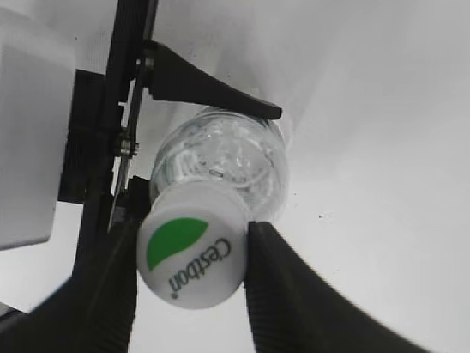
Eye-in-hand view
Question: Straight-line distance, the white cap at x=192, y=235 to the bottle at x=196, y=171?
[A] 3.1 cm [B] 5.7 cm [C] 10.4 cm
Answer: [B] 5.7 cm

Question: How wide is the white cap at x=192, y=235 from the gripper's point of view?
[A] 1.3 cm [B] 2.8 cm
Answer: [B] 2.8 cm

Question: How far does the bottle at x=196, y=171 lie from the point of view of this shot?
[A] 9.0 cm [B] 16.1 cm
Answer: [B] 16.1 cm

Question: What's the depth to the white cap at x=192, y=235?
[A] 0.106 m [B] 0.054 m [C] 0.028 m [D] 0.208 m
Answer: [A] 0.106 m

